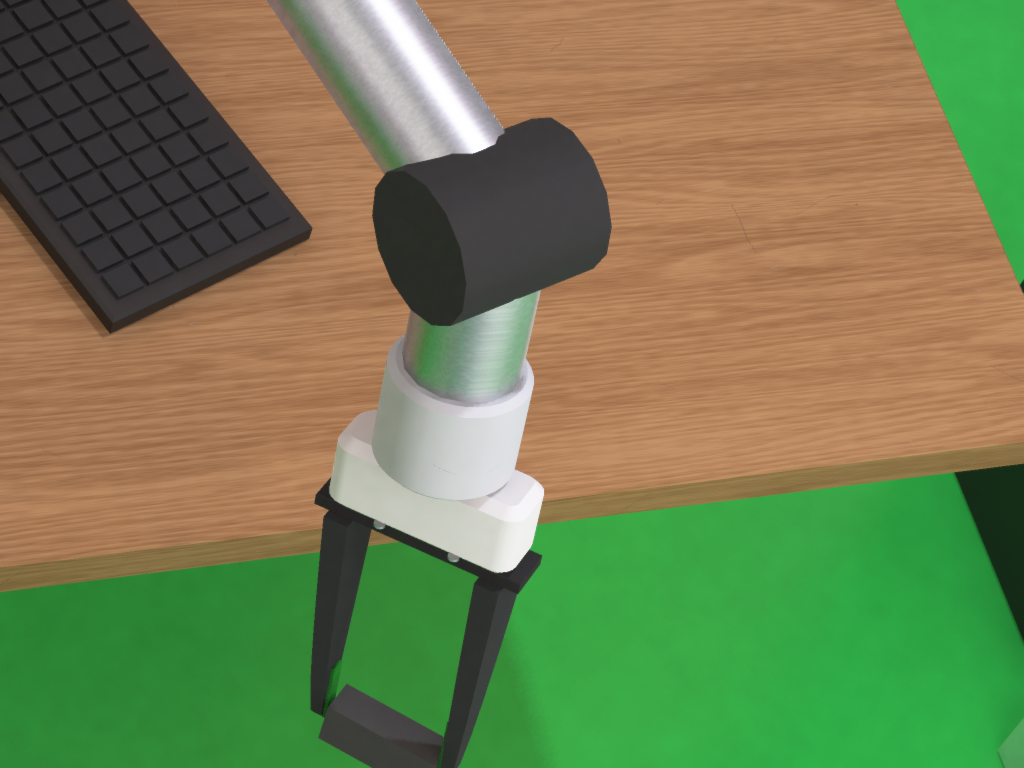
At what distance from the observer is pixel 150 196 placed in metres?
1.627

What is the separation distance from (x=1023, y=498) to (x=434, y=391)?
4.967ft

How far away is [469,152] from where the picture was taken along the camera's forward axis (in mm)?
1145

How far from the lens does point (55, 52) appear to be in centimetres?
166.7

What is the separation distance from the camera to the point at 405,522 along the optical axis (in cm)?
124.1

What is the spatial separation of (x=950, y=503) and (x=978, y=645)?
5.64 inches

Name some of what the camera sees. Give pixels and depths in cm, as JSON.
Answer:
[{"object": "block", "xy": [378, 733], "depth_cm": 132.2}]

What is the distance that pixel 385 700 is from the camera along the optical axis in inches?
97.09

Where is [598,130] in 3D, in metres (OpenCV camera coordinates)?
(0.049, -0.145, 1.753)

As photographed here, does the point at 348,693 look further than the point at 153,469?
No

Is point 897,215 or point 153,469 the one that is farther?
point 897,215

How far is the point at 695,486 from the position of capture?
5.375 feet

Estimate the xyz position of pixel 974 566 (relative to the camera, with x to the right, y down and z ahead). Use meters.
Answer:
(0.405, 0.160, 2.686)

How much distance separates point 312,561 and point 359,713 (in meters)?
1.198

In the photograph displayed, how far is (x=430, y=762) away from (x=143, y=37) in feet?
1.763

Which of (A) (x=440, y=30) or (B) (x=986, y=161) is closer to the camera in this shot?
(A) (x=440, y=30)

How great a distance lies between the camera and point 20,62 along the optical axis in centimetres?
165.6

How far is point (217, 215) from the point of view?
64.21 inches
